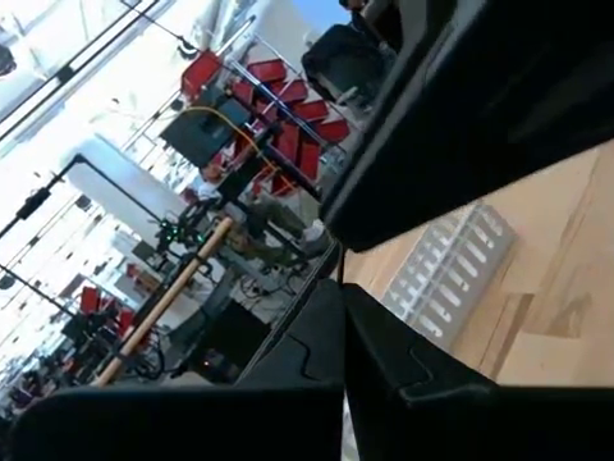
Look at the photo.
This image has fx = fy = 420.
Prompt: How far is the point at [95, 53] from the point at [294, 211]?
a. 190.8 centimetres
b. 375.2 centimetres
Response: a

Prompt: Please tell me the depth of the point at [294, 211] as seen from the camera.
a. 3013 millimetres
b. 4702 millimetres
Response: a

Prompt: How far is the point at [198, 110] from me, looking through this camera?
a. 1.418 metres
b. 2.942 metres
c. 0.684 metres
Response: b

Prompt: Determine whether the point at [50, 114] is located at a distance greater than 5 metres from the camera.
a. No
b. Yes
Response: a

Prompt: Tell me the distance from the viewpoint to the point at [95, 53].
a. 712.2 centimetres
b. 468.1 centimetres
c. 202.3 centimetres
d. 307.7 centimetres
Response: d

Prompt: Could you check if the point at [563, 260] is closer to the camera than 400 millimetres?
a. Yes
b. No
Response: a

